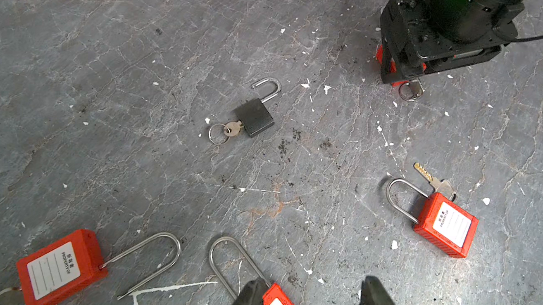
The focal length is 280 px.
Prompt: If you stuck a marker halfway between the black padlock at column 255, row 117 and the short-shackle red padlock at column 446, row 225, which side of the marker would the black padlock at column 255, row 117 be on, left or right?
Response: Left

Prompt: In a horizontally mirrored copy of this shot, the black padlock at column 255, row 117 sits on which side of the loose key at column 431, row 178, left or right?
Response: Right

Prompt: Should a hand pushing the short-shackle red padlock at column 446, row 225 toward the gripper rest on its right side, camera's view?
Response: Yes

